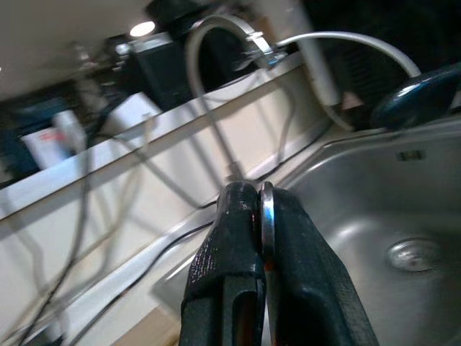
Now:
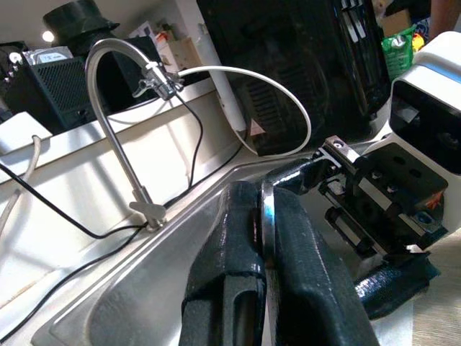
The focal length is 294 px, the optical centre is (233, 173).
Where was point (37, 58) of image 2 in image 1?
[142, 46]
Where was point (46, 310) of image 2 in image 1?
[159, 268]
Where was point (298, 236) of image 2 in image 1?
on the gripper
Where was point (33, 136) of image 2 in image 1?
[145, 114]
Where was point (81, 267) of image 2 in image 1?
[183, 234]
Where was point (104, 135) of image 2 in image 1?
[201, 113]
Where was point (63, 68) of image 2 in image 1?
[163, 52]
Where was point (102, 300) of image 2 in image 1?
hidden
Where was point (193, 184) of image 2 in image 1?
[283, 160]
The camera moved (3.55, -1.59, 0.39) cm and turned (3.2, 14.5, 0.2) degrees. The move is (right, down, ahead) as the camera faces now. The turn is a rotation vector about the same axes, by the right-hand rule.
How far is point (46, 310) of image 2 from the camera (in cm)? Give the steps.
Match in image 1: (159, 268)
Lens distortion: small
Corrected for the turn = (159, 268) rotated by (-3.2, -14.5, -0.2) degrees = (70, 298)
Shift in x = 70 - 46 = 24 px
Pixels from centre = 70 - 233 = -163 px
Depth = (focal length * move right - pixels from centre * move ahead) / shift = (294 * 3.55 - (-163) * 0.39) / 24 = (1043.7 - (-63.57)) / 24 = 1107.27 / 24 = 46.1 cm
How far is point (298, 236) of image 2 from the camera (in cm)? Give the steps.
Match in image 1: it moves with the camera, so can't triangulate
Estimated depth ~ 7.0 cm
